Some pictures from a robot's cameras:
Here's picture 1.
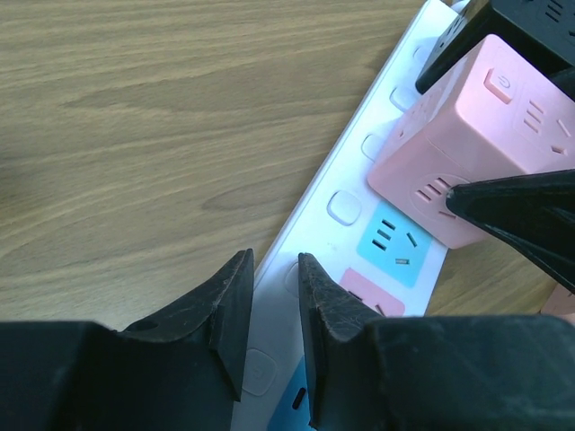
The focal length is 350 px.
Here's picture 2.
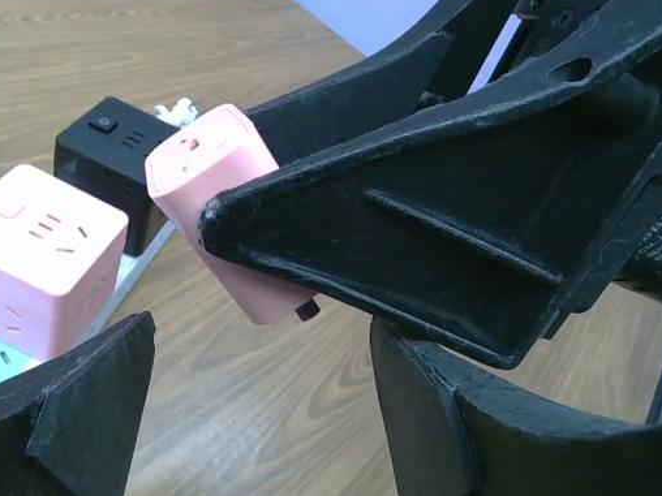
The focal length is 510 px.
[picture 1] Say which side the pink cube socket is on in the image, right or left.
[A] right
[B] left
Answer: A
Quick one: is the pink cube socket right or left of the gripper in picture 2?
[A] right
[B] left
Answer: B
